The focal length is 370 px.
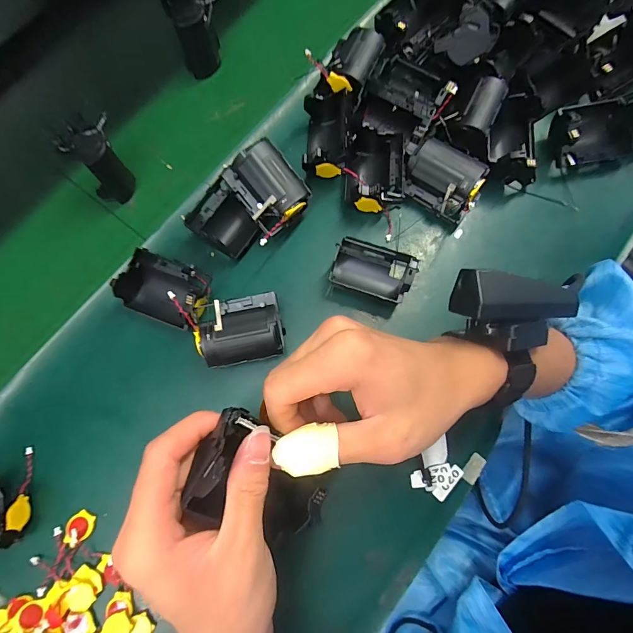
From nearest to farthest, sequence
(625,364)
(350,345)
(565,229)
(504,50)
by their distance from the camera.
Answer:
(350,345), (625,364), (565,229), (504,50)

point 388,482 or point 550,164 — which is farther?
point 550,164

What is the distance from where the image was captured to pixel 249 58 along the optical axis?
1.372 feet

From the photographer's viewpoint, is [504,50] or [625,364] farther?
[504,50]

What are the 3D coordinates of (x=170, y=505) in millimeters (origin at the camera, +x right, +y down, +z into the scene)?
(-73, 94, 182)

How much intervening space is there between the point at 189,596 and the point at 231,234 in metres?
0.273

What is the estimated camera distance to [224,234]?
346mm

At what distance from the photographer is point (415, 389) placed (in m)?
0.189

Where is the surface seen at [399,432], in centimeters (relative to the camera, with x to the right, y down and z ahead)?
(4.2, 5.8, 18.5)

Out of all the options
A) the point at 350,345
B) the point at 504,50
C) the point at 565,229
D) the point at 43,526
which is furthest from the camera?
the point at 504,50

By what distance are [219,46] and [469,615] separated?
2.039 ft

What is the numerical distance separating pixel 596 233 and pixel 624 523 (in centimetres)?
24.4

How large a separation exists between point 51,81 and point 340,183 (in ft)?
1.234

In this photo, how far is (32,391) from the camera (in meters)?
0.313

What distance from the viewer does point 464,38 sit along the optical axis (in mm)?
325

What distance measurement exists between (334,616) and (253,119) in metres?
0.463

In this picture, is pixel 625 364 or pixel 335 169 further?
pixel 335 169

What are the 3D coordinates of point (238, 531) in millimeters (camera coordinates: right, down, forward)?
(-38, 105, 179)

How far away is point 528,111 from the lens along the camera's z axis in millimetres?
357

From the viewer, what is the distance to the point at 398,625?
398 millimetres

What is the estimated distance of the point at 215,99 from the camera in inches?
16.04

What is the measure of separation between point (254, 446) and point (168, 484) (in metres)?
0.046

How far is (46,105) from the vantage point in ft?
1.406
